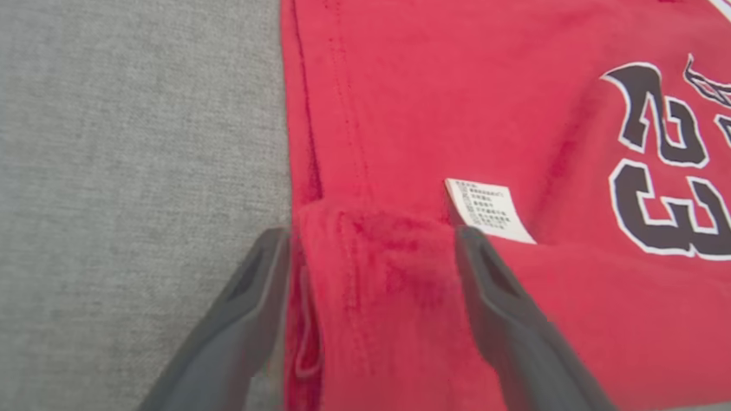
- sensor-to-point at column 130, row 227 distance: 0.12 m
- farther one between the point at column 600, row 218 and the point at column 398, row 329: The point at column 600, row 218
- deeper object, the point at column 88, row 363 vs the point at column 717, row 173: The point at column 717, row 173
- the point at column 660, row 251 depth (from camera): 0.17 m
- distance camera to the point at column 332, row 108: 0.14 m
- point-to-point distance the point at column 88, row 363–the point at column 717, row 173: 0.27 m
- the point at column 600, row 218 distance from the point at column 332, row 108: 0.11 m
